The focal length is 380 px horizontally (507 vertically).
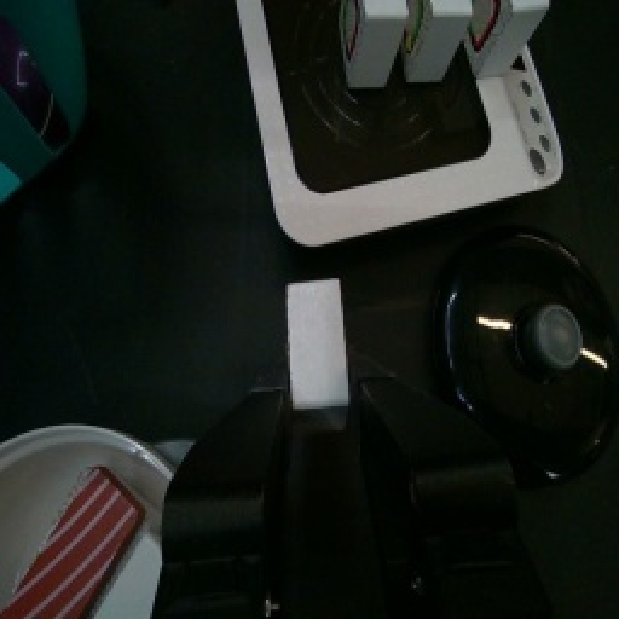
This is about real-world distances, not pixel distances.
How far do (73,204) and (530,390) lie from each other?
0.831 ft

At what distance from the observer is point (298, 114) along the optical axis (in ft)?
0.655

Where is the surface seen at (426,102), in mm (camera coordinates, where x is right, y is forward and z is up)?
(65, 211, 88)

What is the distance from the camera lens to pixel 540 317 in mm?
189

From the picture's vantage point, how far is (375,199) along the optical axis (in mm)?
193

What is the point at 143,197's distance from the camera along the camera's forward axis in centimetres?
20.9

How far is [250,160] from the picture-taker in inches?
8.61

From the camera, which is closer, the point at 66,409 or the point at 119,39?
the point at 66,409

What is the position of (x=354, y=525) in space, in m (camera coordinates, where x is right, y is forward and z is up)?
(0.022, 0.189, -0.080)

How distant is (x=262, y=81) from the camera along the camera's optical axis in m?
0.197

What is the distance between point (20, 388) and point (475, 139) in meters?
0.256

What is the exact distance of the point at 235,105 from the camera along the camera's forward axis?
22.4cm

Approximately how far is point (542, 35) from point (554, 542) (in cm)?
24.2

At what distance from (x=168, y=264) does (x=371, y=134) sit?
0.121 meters

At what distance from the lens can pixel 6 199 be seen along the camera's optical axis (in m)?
0.193

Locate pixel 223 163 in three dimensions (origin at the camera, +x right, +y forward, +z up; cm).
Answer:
(-5.0, 21.7, 6.4)

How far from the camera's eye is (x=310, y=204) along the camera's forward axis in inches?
7.44

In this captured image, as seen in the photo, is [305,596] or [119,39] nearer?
[305,596]

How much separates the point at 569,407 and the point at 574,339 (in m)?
0.028

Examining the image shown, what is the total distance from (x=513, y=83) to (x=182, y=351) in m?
0.218
